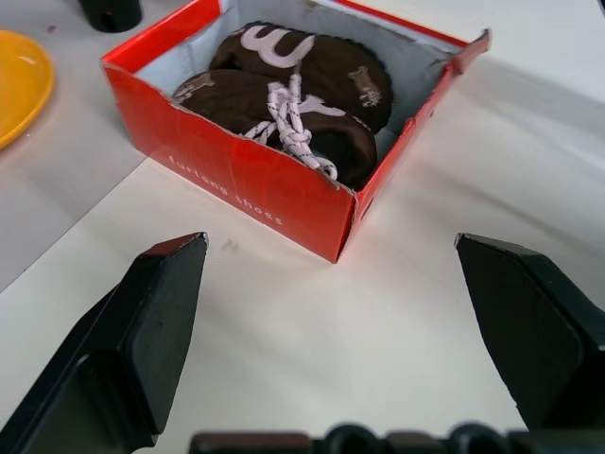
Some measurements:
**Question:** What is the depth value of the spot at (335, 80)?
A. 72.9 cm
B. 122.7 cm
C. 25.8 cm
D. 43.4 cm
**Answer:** C

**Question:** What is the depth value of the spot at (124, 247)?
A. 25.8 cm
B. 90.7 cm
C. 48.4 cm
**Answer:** A

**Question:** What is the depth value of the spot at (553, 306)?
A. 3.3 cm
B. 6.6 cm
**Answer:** B

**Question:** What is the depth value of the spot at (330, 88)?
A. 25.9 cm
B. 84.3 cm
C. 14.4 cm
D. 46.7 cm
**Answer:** A

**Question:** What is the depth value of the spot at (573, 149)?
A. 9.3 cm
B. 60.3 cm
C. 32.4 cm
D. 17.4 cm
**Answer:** C

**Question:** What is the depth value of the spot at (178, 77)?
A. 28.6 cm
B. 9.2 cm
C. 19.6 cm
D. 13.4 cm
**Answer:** A

